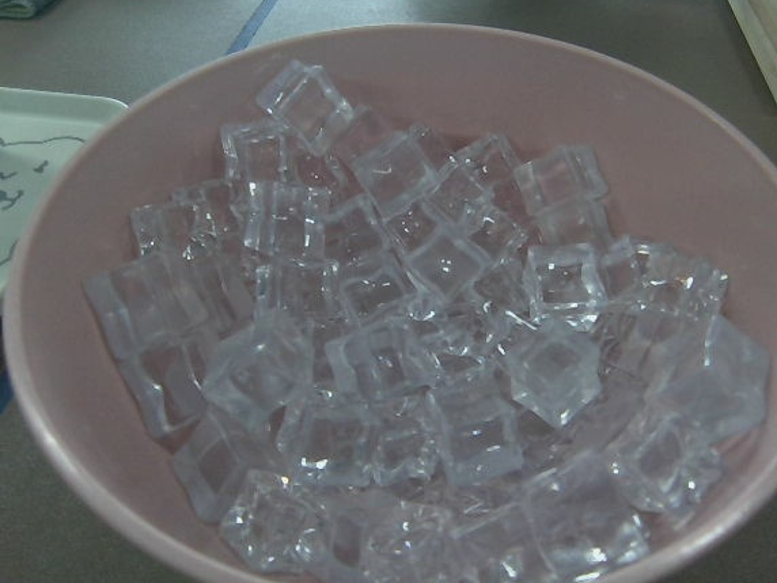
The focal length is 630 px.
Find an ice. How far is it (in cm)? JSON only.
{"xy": [300, 98], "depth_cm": 22.5}
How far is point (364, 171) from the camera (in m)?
0.227
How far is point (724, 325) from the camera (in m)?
0.168
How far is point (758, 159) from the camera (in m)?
0.192
